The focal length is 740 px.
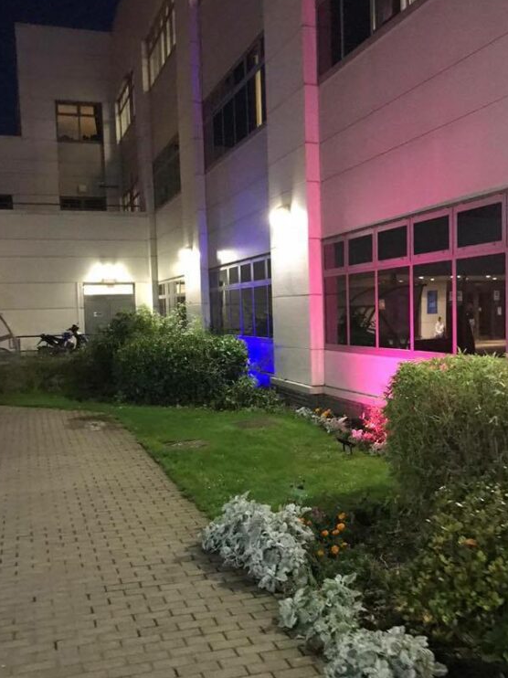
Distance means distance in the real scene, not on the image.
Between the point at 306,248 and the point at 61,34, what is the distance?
2718cm

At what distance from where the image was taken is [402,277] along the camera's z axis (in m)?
10.0

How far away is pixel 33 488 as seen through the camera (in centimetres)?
834

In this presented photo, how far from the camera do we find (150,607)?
4.87 m

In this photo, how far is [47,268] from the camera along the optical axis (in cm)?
2751

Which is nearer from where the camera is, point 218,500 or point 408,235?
point 218,500

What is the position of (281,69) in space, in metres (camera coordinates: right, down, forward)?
(0.51, -4.83, 13.51)

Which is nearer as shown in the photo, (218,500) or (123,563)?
(123,563)

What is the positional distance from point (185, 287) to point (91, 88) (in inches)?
685

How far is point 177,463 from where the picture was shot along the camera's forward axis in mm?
9094

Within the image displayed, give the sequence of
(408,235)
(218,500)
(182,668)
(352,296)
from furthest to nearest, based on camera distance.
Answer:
(352,296), (408,235), (218,500), (182,668)

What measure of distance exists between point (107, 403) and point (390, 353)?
25.0 feet

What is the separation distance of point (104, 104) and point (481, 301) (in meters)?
30.4

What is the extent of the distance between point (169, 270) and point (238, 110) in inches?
371

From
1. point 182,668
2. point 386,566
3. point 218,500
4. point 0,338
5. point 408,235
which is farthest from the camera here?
point 0,338

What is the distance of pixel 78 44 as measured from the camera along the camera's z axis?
35151 millimetres

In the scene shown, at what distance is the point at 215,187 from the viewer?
19.4 meters

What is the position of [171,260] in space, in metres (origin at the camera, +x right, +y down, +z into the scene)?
(-2.79, -2.63, 25.29)

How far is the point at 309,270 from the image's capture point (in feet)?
41.3

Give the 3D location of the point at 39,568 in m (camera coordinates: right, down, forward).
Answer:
(-1.65, 1.77, 5.68)

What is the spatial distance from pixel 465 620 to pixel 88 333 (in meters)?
26.0

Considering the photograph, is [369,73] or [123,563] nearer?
[123,563]

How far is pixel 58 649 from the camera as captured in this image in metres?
4.31
